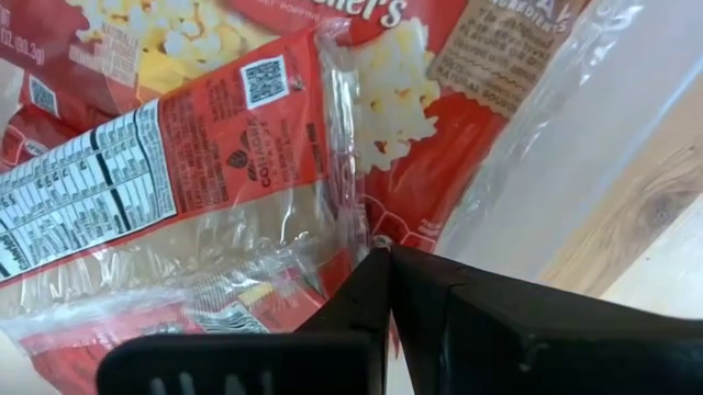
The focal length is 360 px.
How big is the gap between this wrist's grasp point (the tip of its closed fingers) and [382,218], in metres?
0.015

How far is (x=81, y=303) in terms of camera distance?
4.66 inches

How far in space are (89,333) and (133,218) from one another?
0.168 ft

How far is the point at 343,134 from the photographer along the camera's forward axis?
0.106m

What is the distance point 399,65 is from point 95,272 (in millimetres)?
116

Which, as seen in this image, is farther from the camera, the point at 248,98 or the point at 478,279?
the point at 248,98

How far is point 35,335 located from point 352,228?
0.387ft

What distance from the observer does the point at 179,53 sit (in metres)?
0.102

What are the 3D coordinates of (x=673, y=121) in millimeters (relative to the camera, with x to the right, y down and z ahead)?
(104, -26, 115)

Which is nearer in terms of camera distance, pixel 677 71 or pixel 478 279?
pixel 478 279

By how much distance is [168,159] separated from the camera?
0.102 metres

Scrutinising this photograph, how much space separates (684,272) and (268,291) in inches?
5.78

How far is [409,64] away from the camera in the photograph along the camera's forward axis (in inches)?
4.11

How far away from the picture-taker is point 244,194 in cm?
10.4

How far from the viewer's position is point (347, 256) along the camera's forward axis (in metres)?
0.112

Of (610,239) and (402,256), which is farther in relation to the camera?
(610,239)

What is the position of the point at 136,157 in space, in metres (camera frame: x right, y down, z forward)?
(-0.063, -0.013, 0.102)

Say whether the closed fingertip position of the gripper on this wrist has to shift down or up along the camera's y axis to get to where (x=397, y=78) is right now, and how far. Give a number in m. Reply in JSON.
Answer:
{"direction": "up", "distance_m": 0.055}

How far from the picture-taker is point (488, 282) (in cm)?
6.9

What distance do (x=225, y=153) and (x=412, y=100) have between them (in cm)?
5.7

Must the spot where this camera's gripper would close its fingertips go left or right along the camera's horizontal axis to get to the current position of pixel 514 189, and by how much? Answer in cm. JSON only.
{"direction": "right", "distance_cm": 4.6}

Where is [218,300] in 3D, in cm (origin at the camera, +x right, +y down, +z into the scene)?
(-4.4, 3.2, 11.5)

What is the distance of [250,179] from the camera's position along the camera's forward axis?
4.03 inches

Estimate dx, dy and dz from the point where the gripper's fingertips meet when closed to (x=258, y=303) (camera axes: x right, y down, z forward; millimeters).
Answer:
(-41, 14, 4)
